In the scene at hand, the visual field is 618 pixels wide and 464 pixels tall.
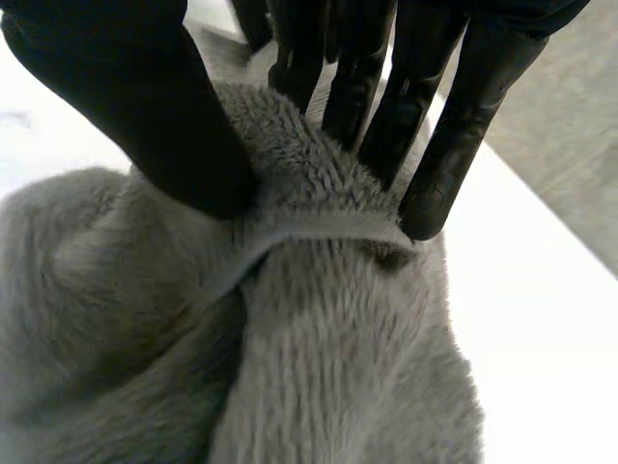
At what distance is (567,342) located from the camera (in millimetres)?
298

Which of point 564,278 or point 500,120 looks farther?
point 500,120

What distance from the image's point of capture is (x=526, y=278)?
13.27 inches

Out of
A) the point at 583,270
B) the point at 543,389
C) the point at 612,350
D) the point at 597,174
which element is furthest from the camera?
the point at 597,174

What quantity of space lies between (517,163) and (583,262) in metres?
0.21

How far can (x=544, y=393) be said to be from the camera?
241 millimetres

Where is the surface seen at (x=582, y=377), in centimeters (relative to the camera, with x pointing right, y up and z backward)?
(20.2, -10.8, -27.5)

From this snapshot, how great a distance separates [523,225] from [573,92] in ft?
0.93

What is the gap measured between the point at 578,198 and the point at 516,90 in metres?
0.20

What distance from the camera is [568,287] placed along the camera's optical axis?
383 mm

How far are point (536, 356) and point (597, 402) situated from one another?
0.05 metres

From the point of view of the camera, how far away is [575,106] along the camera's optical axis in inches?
22.39

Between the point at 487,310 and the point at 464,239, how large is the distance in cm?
7.2

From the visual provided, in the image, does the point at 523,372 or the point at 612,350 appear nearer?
the point at 523,372

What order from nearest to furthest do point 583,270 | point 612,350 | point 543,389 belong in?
point 543,389 < point 612,350 < point 583,270

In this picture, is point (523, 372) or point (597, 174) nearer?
point (523, 372)

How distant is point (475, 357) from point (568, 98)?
53.2cm

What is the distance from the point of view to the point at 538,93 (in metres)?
0.60

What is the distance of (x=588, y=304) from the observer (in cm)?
38.7

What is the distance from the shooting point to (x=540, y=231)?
46.4 centimetres

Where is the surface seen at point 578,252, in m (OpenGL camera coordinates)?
(0.368, -0.032, -0.507)

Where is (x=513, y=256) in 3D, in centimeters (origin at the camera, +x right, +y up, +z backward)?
(19.4, -2.6, -35.4)

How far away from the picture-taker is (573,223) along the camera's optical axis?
1.901 ft
